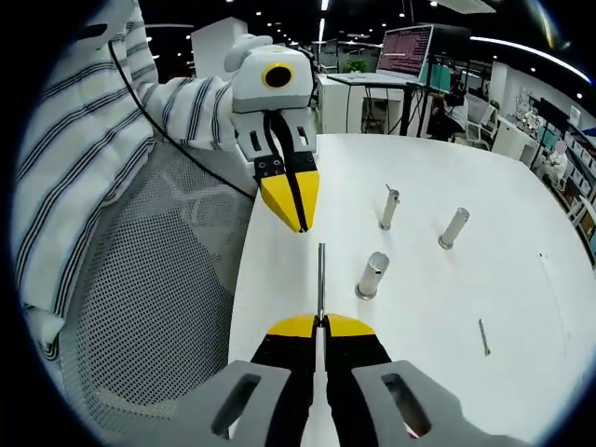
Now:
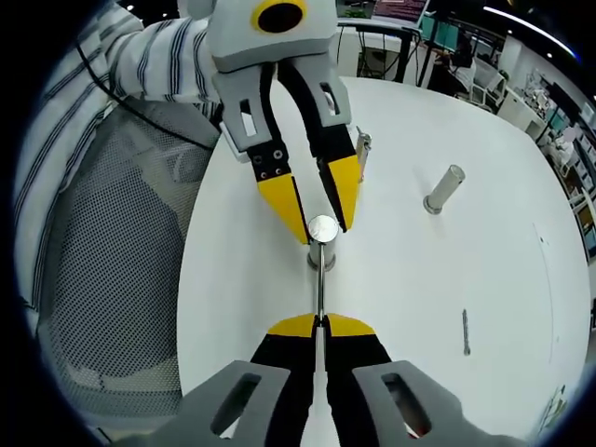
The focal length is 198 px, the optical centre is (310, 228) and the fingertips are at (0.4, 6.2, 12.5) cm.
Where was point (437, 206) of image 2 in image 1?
[449, 242]
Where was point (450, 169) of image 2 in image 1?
[458, 211]
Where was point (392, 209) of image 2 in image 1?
[415, 249]
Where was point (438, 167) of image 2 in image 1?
[447, 210]
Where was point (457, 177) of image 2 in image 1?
[464, 216]
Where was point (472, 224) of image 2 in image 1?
[479, 253]
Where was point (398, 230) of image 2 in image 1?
[421, 265]
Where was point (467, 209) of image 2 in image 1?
[473, 241]
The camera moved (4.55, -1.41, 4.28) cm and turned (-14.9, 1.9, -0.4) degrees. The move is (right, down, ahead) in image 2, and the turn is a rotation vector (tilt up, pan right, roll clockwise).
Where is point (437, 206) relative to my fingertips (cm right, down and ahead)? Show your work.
Match in image 1: (449, 242)
Lens distortion: too large to triangulate
Depth by eye ≈ 19.4 cm
Right of the camera ≈ 14.6 cm
Down from the camera ≈ -2.5 cm
Offset = (right, down, depth) − fingertips = (14.6, -2.5, 19.4) − (0.4, 6.2, 12.5) = (14.2, -8.7, 6.9) cm
If I closed now, would that point be between the fingertips? no
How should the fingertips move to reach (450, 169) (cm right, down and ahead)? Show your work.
Match in image 1: (458, 211)
Lens distortion: too large to triangulate
Depth by eye ≈ 15.6 cm
Right of the camera ≈ 14.1 cm
Down from the camera ≈ -6.0 cm
Offset = (right, down, depth) − fingertips = (14.1, -6.0, 15.6) − (0.4, 6.2, 12.5) = (13.7, -12.2, 3.1) cm
If I closed now, would that point be between the fingertips? no
